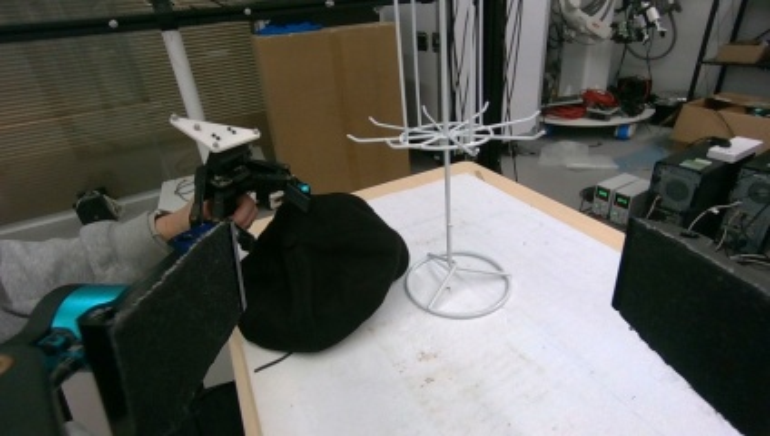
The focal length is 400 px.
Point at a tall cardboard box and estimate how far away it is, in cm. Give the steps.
Pixel: (318, 100)
Endpoints: (267, 118), (398, 102)
Size in the image = sqrt((398 - 267)**2 + (118 - 102)**2) = 132 px
Actual size ~ 70.7 cm
Depth = focal length * actual size / size in the image = 400 * 70.7 / 132 = 214.2 cm
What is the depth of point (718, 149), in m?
1.447
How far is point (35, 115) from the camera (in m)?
2.239
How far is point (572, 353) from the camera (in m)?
0.406
